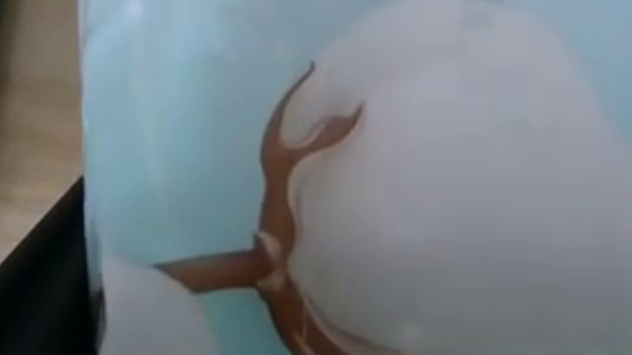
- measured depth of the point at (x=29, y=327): 86 mm
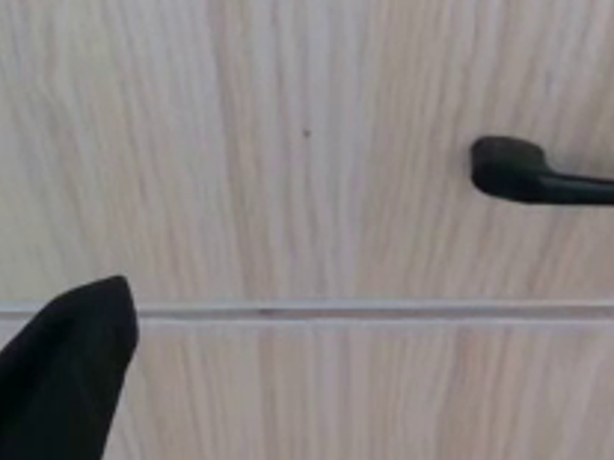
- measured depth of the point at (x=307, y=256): 332 mm
